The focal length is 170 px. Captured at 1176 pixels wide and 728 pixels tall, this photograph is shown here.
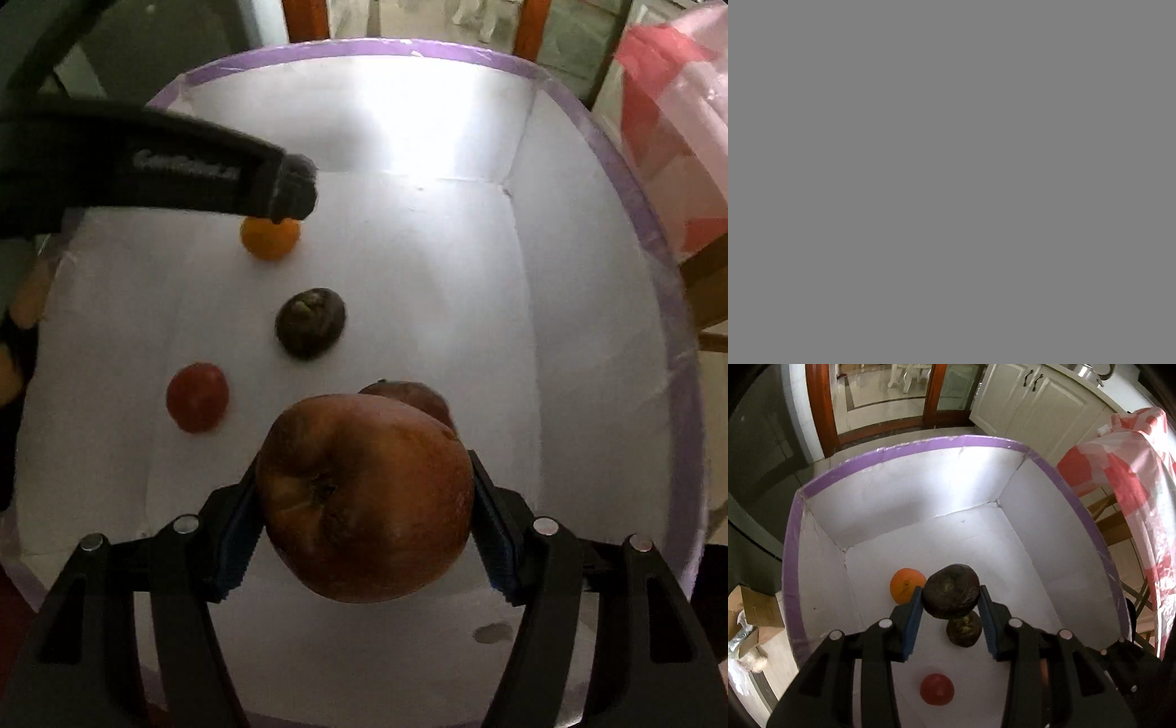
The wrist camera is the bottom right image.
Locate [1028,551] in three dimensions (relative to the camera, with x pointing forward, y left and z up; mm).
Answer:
(235, -113, -5)

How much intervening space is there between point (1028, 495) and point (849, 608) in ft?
0.811

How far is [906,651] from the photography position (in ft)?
0.218

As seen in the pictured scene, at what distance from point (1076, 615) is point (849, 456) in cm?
123.0

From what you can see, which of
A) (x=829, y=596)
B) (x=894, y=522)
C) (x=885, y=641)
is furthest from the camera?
(x=894, y=522)

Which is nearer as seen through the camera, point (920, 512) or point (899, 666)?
point (899, 666)

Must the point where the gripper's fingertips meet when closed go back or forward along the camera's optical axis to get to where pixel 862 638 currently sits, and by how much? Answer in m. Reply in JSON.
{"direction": "back", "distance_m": 0.062}

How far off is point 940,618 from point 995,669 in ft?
0.439

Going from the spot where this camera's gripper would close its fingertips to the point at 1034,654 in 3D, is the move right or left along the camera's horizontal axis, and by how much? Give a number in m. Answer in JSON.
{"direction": "right", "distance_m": 0.033}

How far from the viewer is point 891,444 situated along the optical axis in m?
0.918

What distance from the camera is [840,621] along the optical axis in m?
0.113

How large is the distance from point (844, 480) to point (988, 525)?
19.0 centimetres

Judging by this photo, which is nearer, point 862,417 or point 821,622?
point 821,622

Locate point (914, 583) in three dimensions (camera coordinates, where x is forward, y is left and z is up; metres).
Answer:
(0.161, 0.036, -0.033)

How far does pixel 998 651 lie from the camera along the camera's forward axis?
6.1cm

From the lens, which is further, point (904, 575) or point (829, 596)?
point (904, 575)

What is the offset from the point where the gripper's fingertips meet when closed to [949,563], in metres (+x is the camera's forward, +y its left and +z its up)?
(0.076, 0.002, 0.016)

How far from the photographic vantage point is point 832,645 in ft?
0.184

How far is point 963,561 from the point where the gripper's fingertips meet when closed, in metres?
0.084

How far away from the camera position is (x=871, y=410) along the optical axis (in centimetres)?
108.2

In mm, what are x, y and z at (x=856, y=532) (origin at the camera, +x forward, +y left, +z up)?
(171, 107, 17)

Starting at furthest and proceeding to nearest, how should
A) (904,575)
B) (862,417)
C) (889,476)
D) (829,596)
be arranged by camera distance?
1. (862,417)
2. (904,575)
3. (889,476)
4. (829,596)

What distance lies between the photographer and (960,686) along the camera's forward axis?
15.1 cm

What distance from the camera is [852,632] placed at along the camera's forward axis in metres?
0.129

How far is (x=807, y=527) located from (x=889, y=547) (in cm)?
11.0

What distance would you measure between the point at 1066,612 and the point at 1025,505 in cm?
16.5

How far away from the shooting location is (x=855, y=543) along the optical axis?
0.187 metres
